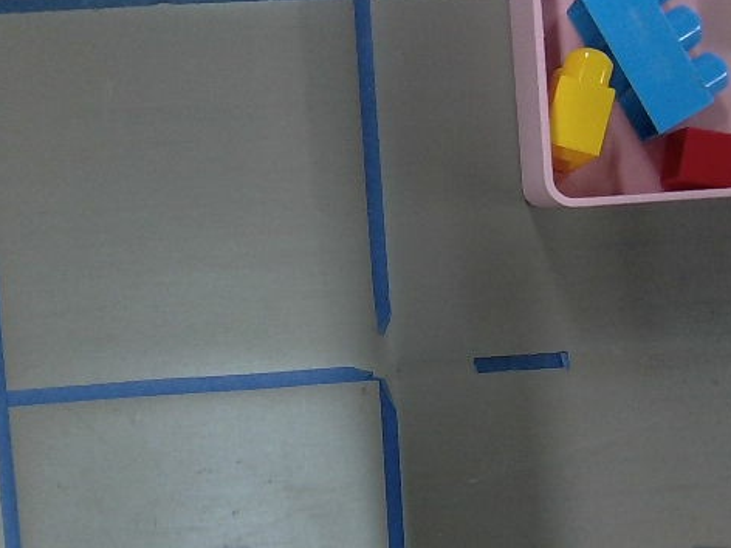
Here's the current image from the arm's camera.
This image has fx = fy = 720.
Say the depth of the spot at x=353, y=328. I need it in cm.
45.5 centimetres
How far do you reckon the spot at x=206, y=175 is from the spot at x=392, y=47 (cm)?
14.0 centimetres
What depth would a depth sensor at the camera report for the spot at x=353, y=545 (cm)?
45.6 centimetres
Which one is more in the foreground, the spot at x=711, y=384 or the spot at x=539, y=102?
The spot at x=539, y=102
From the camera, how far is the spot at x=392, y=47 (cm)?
45.3 centimetres
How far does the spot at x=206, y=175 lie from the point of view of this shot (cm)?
45.7 centimetres
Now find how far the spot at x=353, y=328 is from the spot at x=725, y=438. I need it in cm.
25.1 centimetres
